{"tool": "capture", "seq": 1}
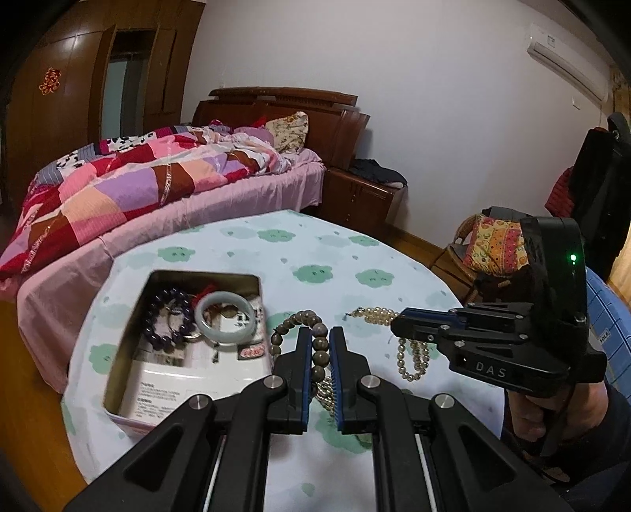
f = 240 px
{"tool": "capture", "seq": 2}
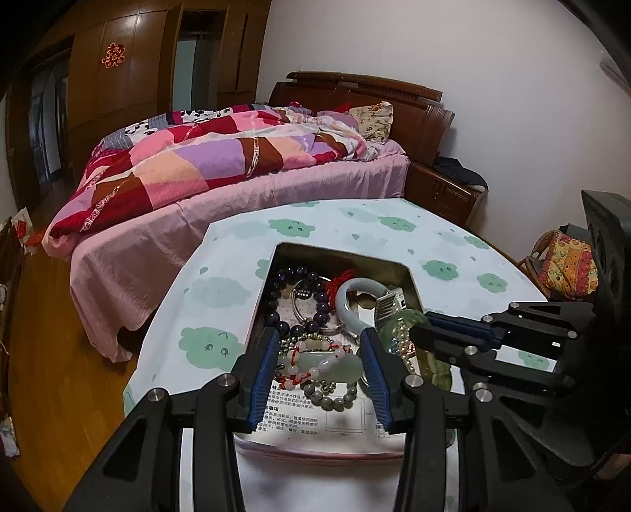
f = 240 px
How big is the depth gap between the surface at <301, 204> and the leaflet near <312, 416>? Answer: about 25.4 cm
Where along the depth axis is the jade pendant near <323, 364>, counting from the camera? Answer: about 11.0 cm
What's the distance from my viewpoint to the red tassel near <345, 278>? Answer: about 25.9 cm
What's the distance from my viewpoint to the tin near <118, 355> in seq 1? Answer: about 15.6 cm
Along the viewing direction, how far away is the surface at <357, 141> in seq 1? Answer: about 160.4 cm
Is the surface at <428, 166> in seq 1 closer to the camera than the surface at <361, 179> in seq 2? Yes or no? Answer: no
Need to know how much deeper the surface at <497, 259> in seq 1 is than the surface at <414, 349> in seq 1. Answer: about 71.7 cm
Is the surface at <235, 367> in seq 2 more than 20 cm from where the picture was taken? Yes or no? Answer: no
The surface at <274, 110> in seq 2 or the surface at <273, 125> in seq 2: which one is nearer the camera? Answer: the surface at <273, 125> in seq 2
